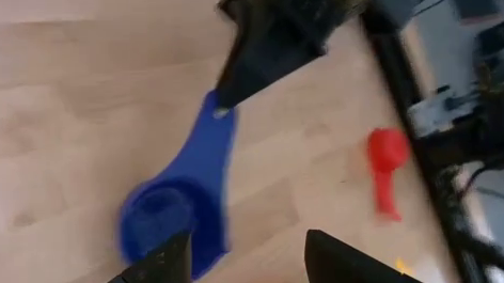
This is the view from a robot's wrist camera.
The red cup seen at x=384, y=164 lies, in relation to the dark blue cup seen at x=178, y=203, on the right side of it in the image.
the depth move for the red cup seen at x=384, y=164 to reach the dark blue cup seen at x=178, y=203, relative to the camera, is closer
